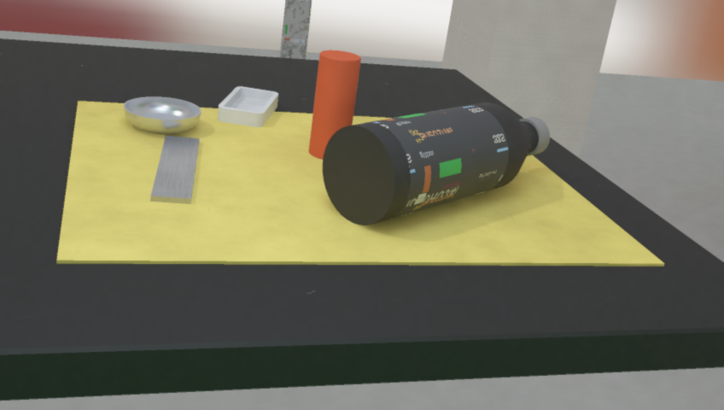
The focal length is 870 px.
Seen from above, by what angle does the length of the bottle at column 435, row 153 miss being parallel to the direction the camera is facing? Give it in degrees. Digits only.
41
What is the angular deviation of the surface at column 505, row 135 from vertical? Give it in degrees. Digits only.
37
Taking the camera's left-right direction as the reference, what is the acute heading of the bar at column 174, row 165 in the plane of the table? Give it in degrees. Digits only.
83
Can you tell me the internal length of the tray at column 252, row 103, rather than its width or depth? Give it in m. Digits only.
0.07
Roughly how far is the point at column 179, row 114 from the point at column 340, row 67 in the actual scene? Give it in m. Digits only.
0.15
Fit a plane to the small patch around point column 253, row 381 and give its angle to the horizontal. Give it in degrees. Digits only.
90
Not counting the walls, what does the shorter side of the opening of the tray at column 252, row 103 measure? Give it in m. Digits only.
0.03
